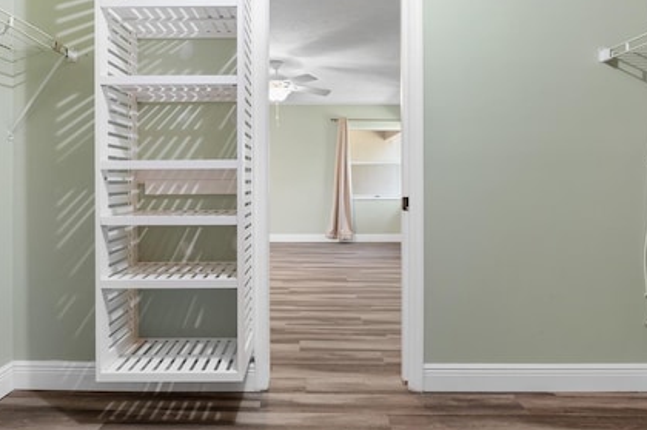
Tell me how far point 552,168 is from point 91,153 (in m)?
2.05

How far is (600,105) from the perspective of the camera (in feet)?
7.01

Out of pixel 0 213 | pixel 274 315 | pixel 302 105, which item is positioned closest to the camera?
pixel 0 213

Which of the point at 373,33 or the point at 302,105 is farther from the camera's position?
the point at 302,105

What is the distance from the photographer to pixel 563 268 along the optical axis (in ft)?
7.17

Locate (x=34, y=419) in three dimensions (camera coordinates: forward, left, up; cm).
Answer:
(188, 113, -80)

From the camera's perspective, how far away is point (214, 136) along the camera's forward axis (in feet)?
6.86

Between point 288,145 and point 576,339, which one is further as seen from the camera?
point 288,145

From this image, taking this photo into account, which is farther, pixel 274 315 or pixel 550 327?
pixel 274 315

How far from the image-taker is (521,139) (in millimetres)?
2144

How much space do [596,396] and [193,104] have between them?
7.15ft

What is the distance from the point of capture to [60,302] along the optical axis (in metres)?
2.12

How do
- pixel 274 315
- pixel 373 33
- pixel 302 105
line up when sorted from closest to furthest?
pixel 274 315 → pixel 373 33 → pixel 302 105

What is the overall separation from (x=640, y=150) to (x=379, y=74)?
3.86 metres

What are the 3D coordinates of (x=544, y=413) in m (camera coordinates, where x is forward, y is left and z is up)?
(2.00, -0.89, -0.80)

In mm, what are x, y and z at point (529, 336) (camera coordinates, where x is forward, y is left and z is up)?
(2201, -918, -540)

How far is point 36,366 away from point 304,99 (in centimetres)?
585

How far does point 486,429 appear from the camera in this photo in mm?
1876

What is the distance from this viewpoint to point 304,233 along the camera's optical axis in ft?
25.5

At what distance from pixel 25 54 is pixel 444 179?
6.33ft

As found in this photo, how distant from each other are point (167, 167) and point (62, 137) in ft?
2.31

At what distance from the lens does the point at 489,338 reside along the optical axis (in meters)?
2.20

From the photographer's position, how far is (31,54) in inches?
79.5
